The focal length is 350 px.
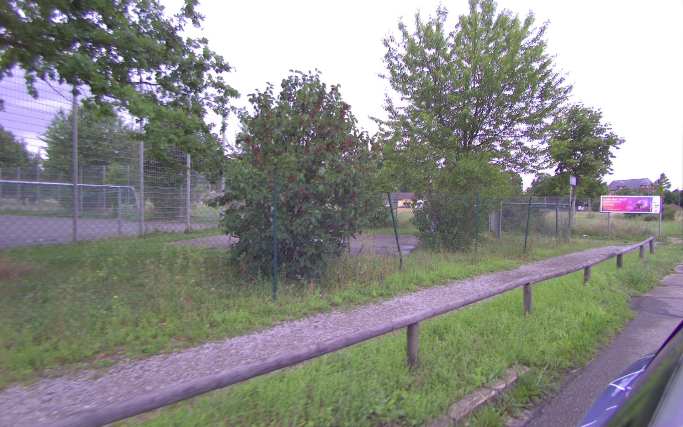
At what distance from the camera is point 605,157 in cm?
1893

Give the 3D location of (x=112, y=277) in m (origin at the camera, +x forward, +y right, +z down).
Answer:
(6.29, -4.00, 1.16)

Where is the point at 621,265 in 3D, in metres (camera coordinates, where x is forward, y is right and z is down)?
(7.72, 6.21, 1.19)

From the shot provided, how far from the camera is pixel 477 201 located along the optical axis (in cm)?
1048

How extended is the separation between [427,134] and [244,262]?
8835 millimetres

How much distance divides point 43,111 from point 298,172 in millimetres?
9881

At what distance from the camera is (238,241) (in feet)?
22.3

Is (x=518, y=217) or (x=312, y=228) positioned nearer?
(x=312, y=228)

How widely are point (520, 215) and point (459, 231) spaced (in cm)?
935

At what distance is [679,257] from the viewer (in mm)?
9929

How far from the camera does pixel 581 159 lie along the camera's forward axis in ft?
59.5

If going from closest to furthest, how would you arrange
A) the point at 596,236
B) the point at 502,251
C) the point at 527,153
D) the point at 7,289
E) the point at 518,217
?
the point at 7,289 < the point at 502,251 < the point at 527,153 < the point at 596,236 < the point at 518,217

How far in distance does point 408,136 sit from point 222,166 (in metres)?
9.30

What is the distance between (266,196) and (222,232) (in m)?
1.28

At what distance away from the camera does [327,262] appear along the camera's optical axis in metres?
7.20

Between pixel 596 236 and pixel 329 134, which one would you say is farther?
pixel 596 236

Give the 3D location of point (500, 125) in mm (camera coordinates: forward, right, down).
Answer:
(13373, 6195, -3071)

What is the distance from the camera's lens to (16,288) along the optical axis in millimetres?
5604

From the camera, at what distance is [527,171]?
15040 mm

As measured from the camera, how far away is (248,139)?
7.37 meters

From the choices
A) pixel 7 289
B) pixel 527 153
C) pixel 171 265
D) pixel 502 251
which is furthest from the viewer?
pixel 527 153

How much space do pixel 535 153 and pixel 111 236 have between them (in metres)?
16.6

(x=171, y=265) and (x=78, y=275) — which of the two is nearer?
(x=78, y=275)
